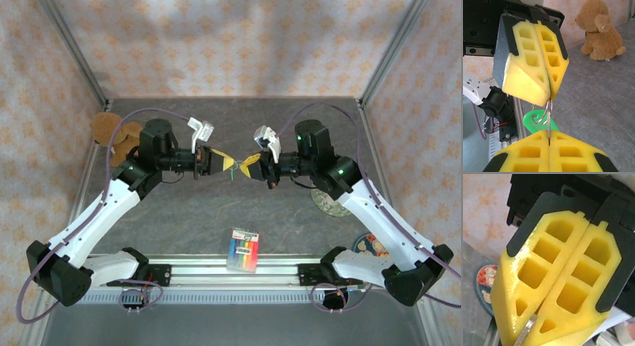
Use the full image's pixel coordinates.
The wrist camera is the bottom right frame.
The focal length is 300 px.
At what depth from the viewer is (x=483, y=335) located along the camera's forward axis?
0.566 meters

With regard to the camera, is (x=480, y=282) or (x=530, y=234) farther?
(x=480, y=282)

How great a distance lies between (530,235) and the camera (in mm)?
132

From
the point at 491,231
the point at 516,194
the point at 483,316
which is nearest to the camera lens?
the point at 516,194

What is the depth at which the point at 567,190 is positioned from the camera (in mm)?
154

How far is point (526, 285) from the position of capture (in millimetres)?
123

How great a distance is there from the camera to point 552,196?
5.75 inches

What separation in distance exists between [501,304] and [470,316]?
0.474 m

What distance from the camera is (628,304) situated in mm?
183

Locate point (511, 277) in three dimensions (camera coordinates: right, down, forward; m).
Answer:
(-0.015, 0.007, 0.123)

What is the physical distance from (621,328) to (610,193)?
861mm

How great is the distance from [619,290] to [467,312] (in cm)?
49.0

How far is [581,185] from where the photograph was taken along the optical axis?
0.153 metres

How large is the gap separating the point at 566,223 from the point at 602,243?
0.72 inches

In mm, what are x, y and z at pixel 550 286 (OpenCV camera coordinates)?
(0, 11, 125)

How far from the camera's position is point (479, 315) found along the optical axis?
59.0cm

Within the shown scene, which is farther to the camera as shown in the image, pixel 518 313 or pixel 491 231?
pixel 491 231
